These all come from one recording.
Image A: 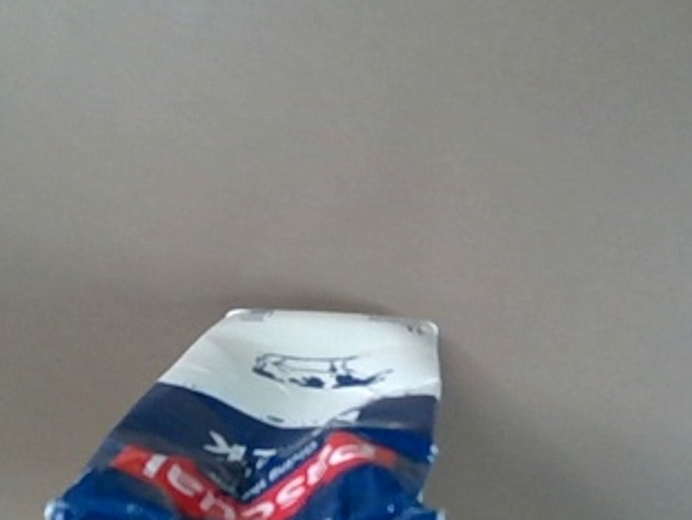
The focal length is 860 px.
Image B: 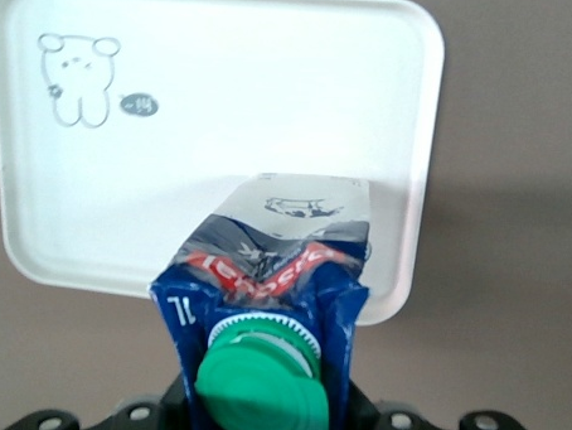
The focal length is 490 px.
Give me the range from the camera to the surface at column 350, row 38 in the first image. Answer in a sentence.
From where the picture was taken, the surface at column 350, row 38 in the first image is about 0.316 m away.

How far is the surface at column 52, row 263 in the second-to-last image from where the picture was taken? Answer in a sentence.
The surface at column 52, row 263 in the second-to-last image appears at a camera distance of 0.323 m.

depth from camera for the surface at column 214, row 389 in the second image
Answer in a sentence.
The surface at column 214, row 389 in the second image appears at a camera distance of 0.122 m.

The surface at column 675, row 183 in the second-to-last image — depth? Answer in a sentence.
The distance from the camera to the surface at column 675, row 183 in the second-to-last image is 0.317 m.

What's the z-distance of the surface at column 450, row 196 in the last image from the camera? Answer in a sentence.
The surface at column 450, row 196 in the last image is at a depth of 0.328 m.

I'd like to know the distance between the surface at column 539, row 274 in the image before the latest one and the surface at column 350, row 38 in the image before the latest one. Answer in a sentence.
The distance from the surface at column 539, row 274 in the image before the latest one to the surface at column 350, row 38 in the image before the latest one is 0.109 m.

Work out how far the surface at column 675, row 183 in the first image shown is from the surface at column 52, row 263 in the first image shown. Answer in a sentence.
A string stretched from the surface at column 675, row 183 in the first image shown to the surface at column 52, row 263 in the first image shown would measure 0.231 m.

